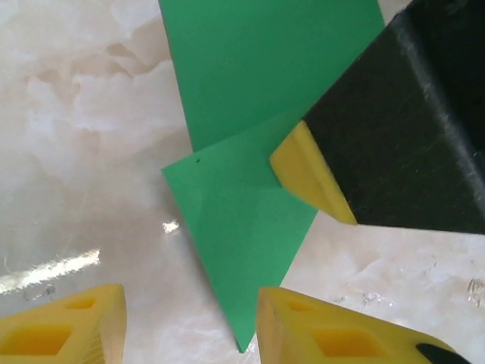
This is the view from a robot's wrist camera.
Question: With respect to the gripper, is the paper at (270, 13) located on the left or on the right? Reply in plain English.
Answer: In this image, the paper at (270, 13) sits on the gripper's right.

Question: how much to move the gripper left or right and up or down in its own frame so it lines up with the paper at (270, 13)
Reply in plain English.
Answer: To center the paper at (270, 13) on the tool axis, the gripper moves 42 mm right and 55 mm up.

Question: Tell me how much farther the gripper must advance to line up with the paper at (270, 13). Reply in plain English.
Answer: The approach-axis offset between the TCP and the paper at (270, 13) is 153 mm.

